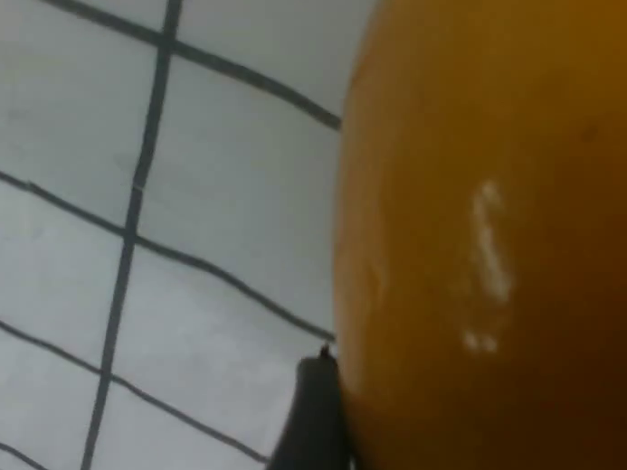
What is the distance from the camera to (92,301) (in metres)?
0.244

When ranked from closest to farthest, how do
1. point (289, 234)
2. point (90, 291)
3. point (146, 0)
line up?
point (146, 0) → point (289, 234) → point (90, 291)

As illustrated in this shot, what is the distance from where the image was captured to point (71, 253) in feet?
0.774

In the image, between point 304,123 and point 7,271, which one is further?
point 7,271

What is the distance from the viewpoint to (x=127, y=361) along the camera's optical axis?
255 millimetres

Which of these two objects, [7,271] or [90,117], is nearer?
[90,117]

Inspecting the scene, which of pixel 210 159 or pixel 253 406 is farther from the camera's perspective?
pixel 253 406

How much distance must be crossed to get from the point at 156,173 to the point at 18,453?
0.478 feet

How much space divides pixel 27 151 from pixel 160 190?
4.0cm

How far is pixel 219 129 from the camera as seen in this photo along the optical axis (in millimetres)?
199

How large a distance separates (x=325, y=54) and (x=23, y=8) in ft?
0.251

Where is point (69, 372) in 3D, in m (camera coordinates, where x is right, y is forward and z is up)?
(-0.080, 0.265, -0.045)

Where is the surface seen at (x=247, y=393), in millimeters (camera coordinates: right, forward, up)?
(-20, 246, -48)

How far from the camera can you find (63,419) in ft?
0.912

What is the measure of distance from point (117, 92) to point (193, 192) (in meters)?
0.032

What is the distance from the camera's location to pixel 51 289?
0.809ft

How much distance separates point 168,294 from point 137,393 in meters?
0.046

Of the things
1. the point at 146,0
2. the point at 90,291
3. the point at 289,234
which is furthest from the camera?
the point at 90,291

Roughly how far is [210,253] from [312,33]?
70 millimetres

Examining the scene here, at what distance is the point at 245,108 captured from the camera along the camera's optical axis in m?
0.194

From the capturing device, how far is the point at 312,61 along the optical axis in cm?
18.3

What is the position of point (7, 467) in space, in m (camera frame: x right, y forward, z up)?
(-0.115, 0.304, -0.088)

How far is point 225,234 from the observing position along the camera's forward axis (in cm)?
21.6
